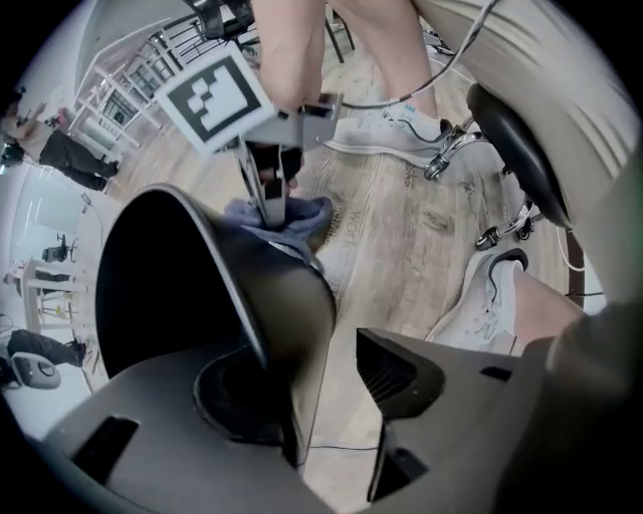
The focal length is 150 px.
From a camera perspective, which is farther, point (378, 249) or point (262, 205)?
point (378, 249)

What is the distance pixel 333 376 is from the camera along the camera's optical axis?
25.6cm

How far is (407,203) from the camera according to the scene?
0.299 meters

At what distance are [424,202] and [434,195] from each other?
39mm

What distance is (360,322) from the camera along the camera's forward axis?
26.8cm

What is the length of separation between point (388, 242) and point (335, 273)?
123mm

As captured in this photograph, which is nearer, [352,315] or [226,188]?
[352,315]

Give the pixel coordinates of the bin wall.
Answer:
[285,300]

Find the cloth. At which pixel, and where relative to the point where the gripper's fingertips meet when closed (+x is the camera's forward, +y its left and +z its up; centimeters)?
(295, 229), offset (10.3, 4.6, 9.2)

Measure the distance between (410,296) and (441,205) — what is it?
8.81 inches

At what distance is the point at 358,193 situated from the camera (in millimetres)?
315

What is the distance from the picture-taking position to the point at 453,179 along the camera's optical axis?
29.5cm

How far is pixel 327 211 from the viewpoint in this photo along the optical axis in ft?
0.749

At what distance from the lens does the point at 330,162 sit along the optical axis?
13.38 inches

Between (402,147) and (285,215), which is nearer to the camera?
(285,215)

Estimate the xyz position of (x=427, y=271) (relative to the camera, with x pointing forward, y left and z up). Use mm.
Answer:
(268, -210, -31)

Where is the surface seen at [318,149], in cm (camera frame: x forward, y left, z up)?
(35.3, 1.0, 28.4)

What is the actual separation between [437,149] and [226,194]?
0.535m

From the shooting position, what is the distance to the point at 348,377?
0.251 metres
